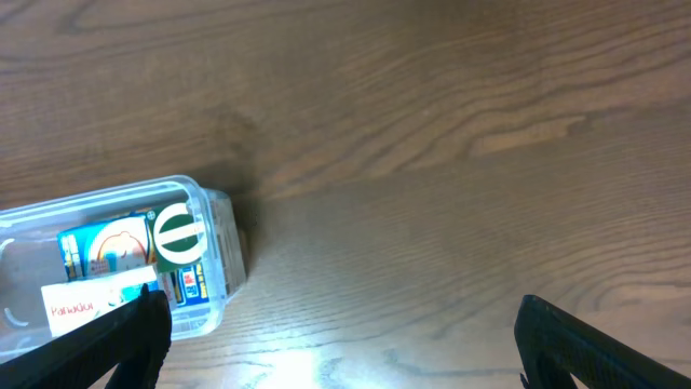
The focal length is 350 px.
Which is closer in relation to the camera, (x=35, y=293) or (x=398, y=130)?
(x=398, y=130)

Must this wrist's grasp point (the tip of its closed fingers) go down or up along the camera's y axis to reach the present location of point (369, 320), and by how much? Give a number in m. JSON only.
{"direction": "down", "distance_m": 0.099}

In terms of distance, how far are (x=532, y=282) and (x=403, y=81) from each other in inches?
9.69

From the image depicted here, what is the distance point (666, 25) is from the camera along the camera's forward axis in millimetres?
346

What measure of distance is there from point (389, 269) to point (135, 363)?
304 millimetres

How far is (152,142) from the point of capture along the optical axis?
0.393m

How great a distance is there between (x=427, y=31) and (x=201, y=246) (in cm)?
31.1

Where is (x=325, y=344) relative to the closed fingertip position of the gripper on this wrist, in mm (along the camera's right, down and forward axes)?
(-18, 126, 278)

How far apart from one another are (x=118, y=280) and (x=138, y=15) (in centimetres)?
29.5

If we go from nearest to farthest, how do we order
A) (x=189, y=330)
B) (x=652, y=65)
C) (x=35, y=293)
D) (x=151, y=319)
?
1. (x=151, y=319)
2. (x=189, y=330)
3. (x=652, y=65)
4. (x=35, y=293)

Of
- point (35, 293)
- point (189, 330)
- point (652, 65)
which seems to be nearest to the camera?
point (189, 330)

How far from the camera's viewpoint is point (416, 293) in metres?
0.365

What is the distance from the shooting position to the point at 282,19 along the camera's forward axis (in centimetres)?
38.2

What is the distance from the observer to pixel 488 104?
14.19 inches

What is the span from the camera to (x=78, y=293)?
1.053 feet

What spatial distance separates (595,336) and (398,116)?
0.318 metres

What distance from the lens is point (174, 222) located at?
1.064 feet

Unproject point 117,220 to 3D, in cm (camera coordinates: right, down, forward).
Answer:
(-21.6, 2.7, 33.3)

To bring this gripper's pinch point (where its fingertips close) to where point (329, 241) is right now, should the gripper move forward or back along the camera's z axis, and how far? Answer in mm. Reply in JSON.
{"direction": "forward", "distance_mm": 279}

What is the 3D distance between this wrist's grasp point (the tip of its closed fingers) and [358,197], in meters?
0.279

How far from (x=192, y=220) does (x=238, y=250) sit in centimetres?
6.8

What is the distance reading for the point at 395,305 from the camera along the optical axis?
0.367 m

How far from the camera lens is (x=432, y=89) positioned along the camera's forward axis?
36.6 centimetres

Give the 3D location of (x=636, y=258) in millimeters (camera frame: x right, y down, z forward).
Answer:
(293, 66, 346)

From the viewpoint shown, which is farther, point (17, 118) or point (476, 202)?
point (17, 118)

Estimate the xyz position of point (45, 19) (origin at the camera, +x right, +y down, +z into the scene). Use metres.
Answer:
(-0.347, -0.202, 0.406)

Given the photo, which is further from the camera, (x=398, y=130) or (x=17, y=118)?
(x=17, y=118)
